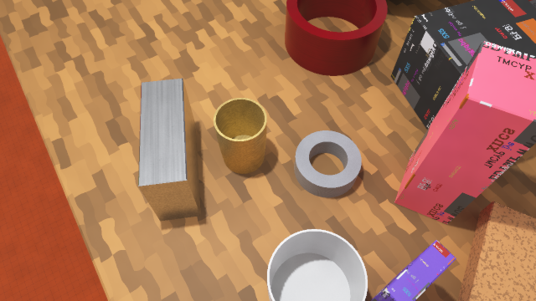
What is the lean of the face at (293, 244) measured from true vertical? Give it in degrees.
roughly 1 deg
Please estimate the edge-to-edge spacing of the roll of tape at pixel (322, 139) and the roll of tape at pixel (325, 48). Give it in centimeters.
roughly 7.9 centimetres
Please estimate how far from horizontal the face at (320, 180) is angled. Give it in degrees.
roughly 1 deg
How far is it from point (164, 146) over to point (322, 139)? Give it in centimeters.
roughly 13.2 centimetres
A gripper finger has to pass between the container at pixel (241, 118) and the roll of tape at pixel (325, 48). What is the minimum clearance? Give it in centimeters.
roughly 9.7 centimetres
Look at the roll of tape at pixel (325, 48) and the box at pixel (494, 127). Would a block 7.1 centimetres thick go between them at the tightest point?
yes
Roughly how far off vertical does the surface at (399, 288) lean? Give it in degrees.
roughly 90 deg
